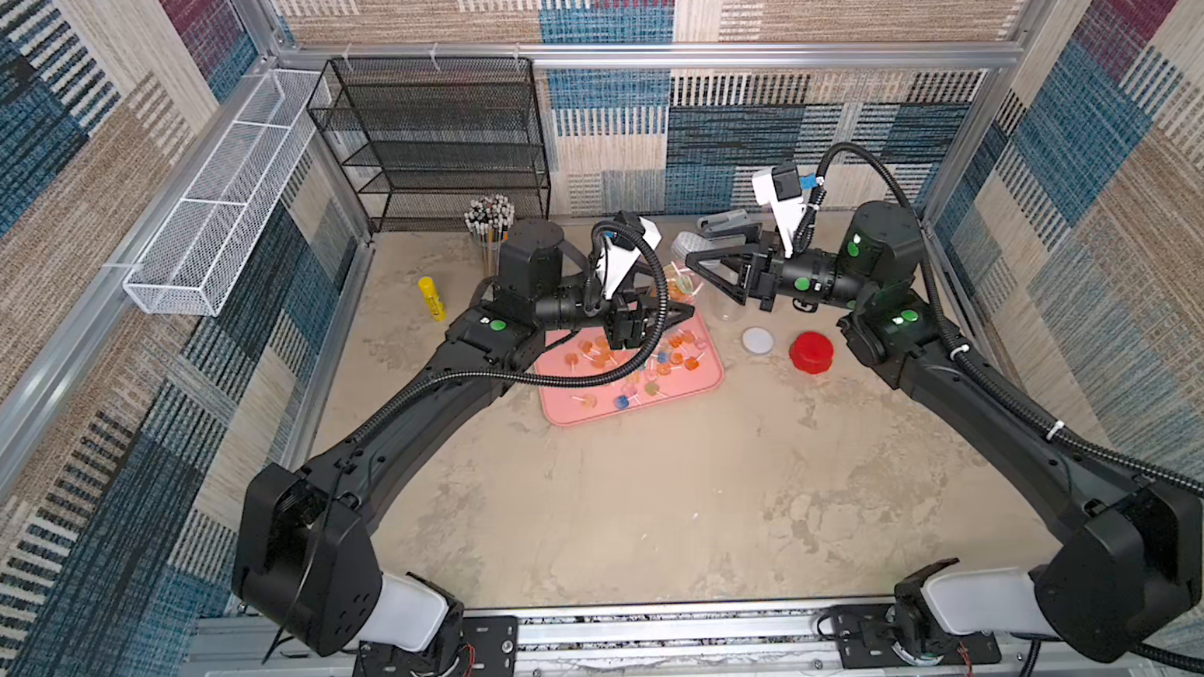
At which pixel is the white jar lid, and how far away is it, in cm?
(758, 340), 103.7 cm
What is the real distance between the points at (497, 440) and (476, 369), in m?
0.43
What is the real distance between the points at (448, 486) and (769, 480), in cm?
48.5
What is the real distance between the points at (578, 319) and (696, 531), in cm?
40.8
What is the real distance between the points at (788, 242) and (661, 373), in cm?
44.2
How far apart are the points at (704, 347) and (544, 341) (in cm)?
48.4
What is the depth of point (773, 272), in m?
0.60
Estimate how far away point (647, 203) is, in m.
1.25
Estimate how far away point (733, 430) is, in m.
0.93
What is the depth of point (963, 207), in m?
1.16
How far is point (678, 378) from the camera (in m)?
0.98
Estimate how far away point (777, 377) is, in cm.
100.2
